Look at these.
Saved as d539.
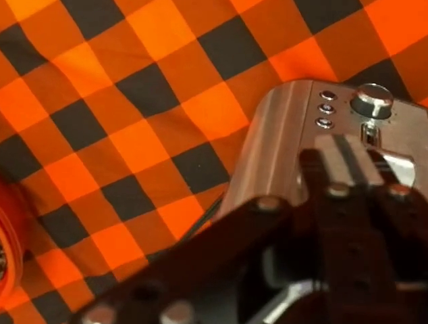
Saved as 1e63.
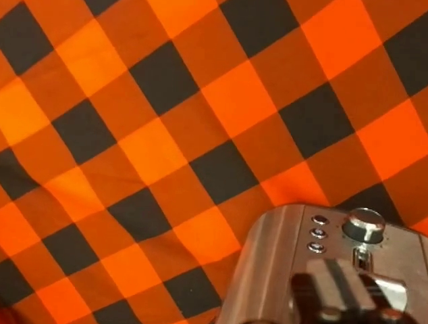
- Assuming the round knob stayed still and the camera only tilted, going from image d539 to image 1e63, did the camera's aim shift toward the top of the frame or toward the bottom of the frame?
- toward the top of the frame
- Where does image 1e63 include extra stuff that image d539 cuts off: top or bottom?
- top
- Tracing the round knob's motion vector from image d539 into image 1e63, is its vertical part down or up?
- down
